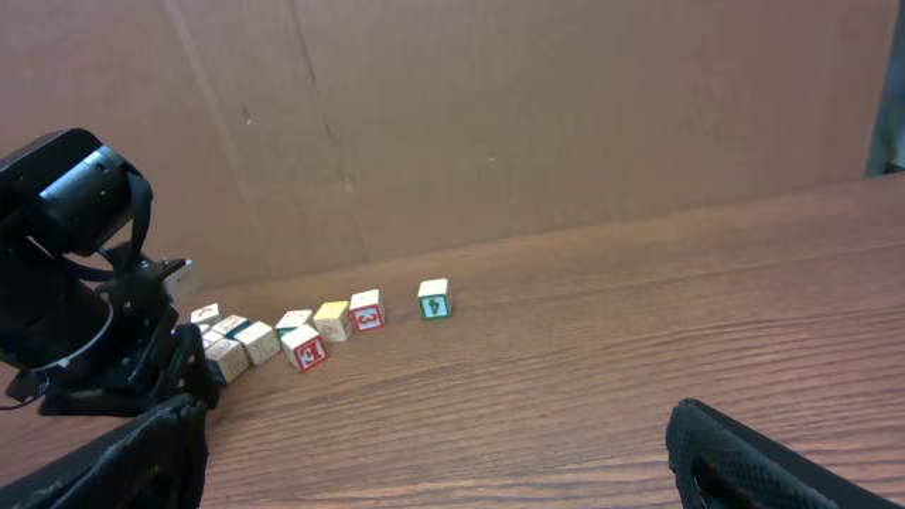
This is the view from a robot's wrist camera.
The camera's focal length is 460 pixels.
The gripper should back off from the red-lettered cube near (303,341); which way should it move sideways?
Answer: right
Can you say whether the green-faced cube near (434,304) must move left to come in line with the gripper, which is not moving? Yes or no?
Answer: no
